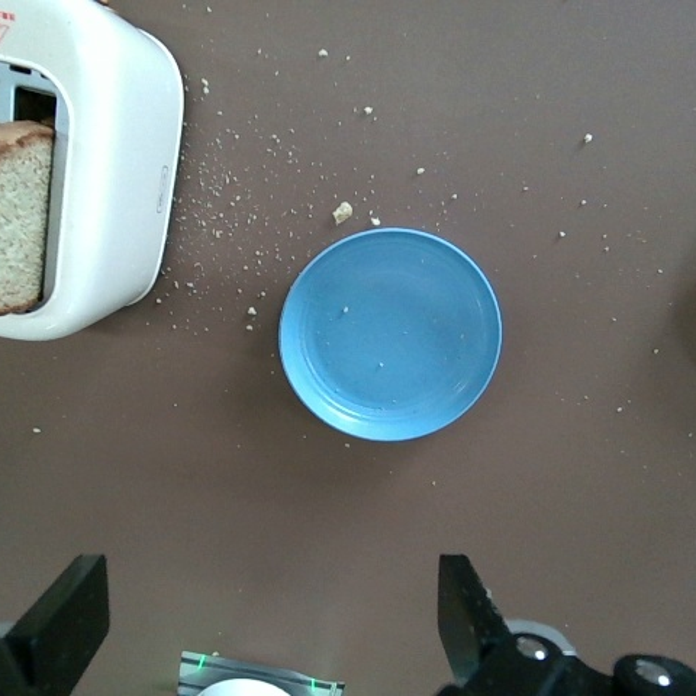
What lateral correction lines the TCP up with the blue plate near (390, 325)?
3.3 in right

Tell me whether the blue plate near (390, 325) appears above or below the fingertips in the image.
above

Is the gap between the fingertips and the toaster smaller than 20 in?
yes

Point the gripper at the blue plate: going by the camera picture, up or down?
up

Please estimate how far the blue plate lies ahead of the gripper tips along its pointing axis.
around 14.1 in

